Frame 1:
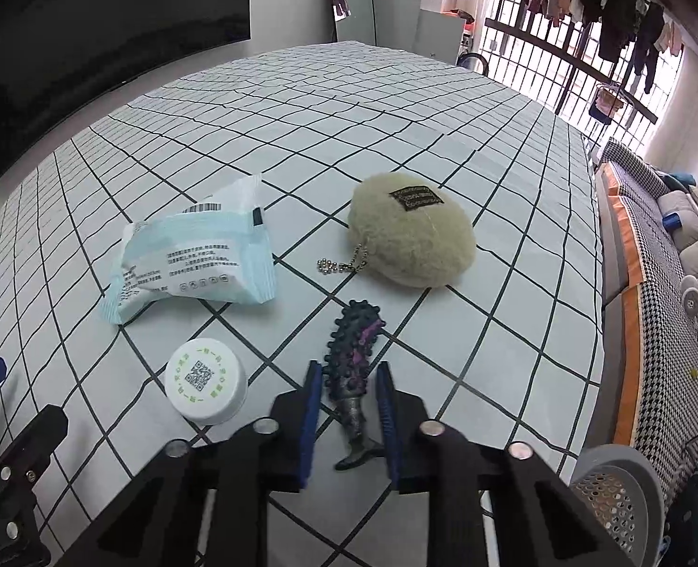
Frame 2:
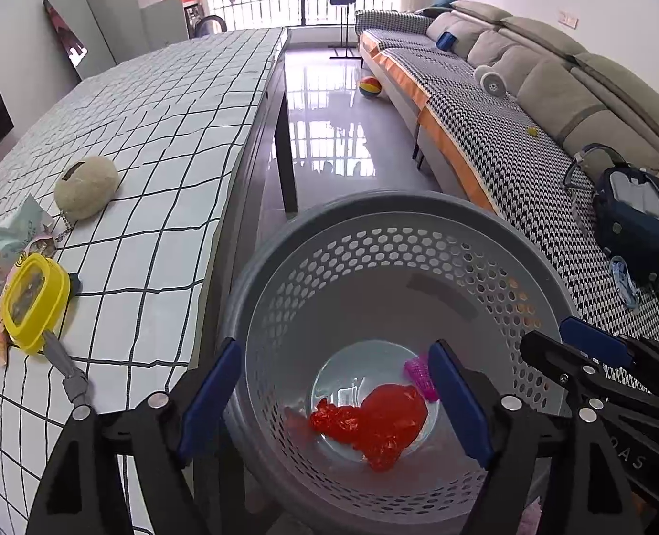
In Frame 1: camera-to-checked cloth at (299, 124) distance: 27 cm
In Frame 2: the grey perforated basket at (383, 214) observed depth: 25 cm
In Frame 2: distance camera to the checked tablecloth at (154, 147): 25 cm
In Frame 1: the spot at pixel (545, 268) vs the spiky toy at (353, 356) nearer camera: the spiky toy at (353, 356)
